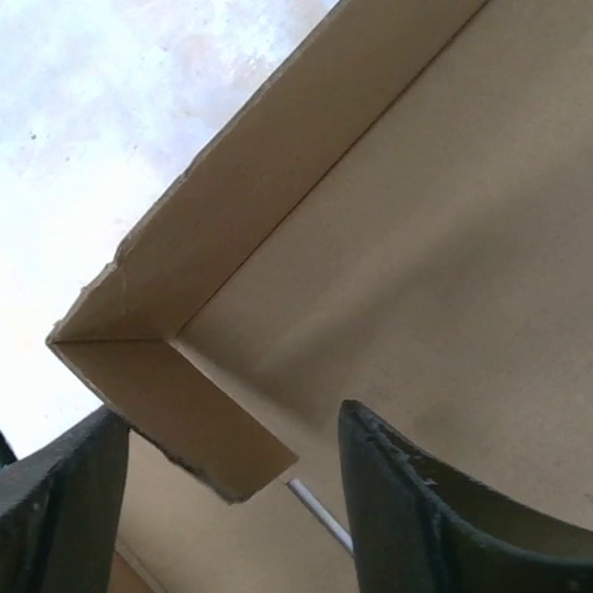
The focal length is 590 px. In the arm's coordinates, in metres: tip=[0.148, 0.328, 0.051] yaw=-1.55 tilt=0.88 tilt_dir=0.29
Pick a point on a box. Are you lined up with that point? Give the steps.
Box: at (489, 238)
Where the gripper would land, going straight down: (273, 394)
Offset right in the image ~ 0.062 m
Offset up in the image ~ 0.047 m
Image right, in the arm's axes = (cos(yaw), sin(yaw)) = (cos(-1.55), sin(-1.55)) = (0.021, -1.000)
Image up, in the arm's axes = (-sin(yaw), cos(yaw)) = (1.000, 0.021)
Move = offset right * image right + offset up * image up = 0.062 * (0.021, -1.000) + 0.047 * (1.000, 0.021) = (0.048, -0.061) m
Goal = tip + move = (0.148, 0.328) + (0.048, -0.061) = (0.196, 0.267) m
Length of the move = sqrt(0.048**2 + (-0.061)**2) = 0.078 m
Lined up (within 0.02 m)? 0.078 >= 0.02, so no
